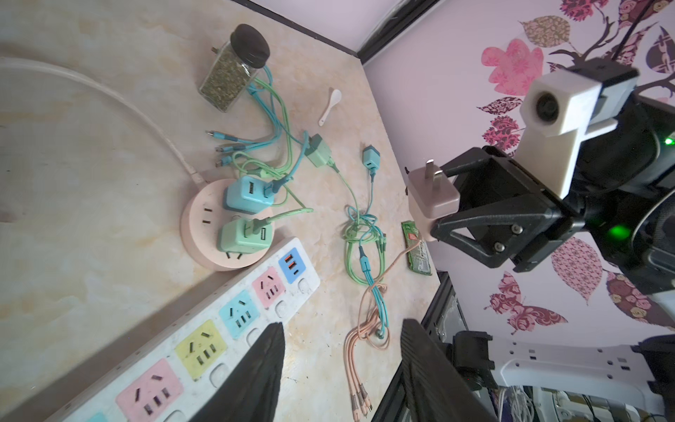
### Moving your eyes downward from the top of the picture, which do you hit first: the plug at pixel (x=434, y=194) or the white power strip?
The plug.

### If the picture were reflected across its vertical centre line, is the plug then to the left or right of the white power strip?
Left.

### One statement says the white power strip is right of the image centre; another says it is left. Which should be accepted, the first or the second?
The second.

